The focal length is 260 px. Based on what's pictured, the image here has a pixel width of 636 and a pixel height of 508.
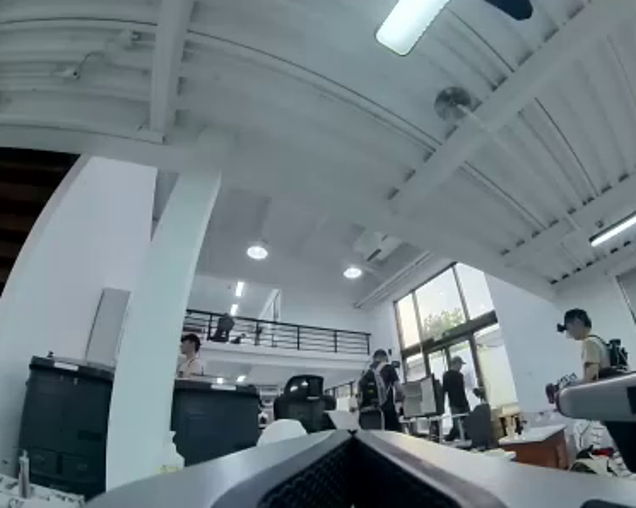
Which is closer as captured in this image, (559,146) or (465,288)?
(559,146)

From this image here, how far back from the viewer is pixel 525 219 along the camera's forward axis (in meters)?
2.472

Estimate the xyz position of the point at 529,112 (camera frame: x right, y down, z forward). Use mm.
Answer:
(1555, -1191, 1523)

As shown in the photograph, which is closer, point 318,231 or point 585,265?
point 585,265

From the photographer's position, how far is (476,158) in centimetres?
195.4

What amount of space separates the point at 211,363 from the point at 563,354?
27.594 feet

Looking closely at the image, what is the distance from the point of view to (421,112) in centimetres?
170.1

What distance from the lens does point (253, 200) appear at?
6.550 m

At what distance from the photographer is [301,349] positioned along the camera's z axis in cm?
732.5

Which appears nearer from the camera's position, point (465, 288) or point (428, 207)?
point (428, 207)

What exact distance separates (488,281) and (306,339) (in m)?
5.456

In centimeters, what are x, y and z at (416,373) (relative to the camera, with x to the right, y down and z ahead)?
(279.2, 341.8, 647.0)

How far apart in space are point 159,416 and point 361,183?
2.136m

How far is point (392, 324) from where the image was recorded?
778.8cm

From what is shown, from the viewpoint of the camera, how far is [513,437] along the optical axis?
1525 mm

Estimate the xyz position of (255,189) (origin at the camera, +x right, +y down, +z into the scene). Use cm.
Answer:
(-47.7, -50.0, 199.3)

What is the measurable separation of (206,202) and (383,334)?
7631 mm

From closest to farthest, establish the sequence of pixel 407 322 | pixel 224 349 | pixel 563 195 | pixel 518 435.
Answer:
pixel 518 435
pixel 563 195
pixel 224 349
pixel 407 322

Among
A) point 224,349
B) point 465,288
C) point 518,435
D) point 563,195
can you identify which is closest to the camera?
point 518,435

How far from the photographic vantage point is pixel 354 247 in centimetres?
720.7

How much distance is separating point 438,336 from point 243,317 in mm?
5777

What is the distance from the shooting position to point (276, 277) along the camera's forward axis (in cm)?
775.4

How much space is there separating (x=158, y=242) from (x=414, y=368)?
7.269 metres
